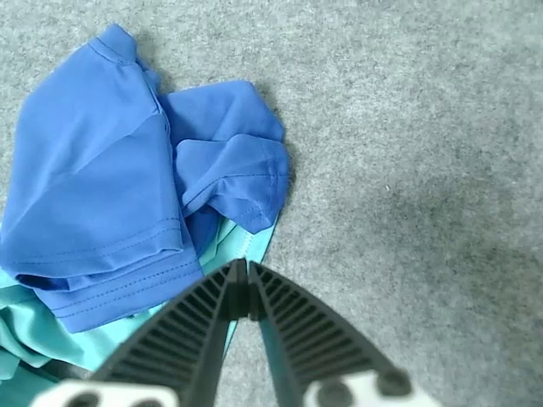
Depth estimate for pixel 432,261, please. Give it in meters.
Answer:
0.183
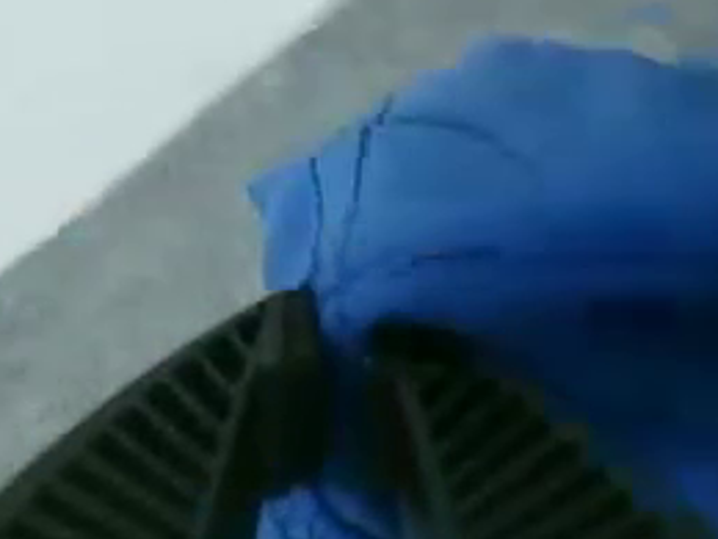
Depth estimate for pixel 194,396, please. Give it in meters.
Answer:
0.119
